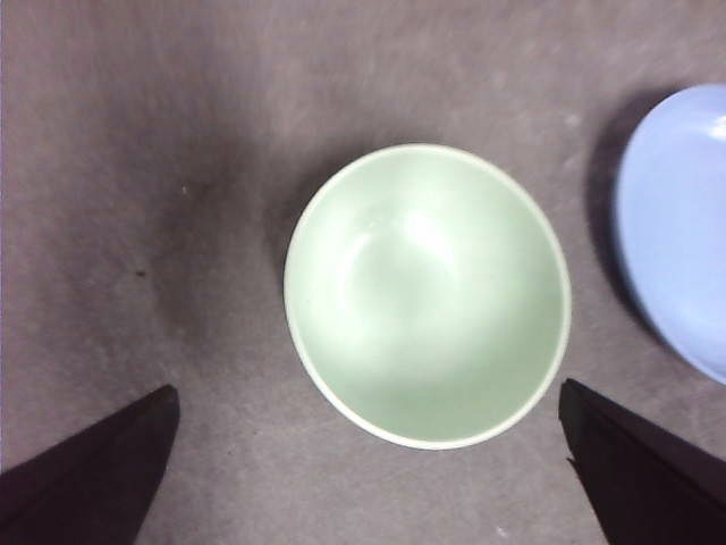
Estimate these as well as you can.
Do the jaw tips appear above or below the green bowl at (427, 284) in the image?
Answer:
below
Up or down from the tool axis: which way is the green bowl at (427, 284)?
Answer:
down
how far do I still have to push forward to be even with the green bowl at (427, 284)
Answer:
16.4 cm
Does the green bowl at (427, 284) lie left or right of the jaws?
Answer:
right
